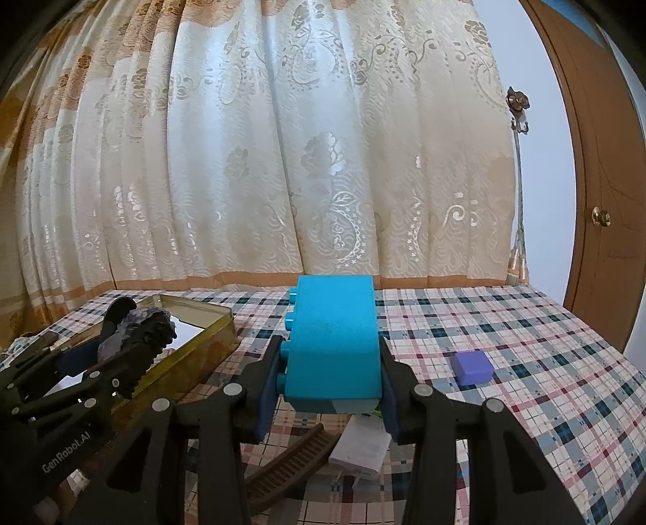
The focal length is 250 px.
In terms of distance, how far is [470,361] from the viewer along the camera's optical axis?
0.227 metres

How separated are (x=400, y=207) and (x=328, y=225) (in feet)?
0.457

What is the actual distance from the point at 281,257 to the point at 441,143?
1.252 ft

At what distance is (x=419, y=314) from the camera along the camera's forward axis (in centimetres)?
38.1

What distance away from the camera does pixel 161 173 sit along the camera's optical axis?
0.427 m

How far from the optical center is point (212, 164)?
45.3 centimetres

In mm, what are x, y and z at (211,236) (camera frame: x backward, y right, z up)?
(-500, -250, 91)

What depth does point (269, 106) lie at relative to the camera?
380 millimetres

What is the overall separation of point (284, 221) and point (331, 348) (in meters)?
0.391

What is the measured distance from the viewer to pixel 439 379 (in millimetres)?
234

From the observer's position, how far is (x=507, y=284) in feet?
1.510

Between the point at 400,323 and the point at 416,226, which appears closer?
the point at 400,323

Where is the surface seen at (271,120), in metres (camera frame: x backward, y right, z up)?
(-0.391, -0.102, 0.295)

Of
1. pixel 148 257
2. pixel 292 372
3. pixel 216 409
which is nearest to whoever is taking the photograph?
pixel 216 409

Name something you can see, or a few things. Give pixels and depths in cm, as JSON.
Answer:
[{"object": "purple block", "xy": [472, 366], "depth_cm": 21.9}, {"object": "large cyan building brick", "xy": [333, 343], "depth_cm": 10.2}, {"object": "brown comb", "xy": [291, 460], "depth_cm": 14.3}, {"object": "white box", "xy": [359, 446], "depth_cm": 14.8}]

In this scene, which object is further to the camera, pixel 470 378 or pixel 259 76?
pixel 259 76

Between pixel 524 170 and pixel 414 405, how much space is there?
638 millimetres

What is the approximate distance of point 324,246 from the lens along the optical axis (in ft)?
1.559
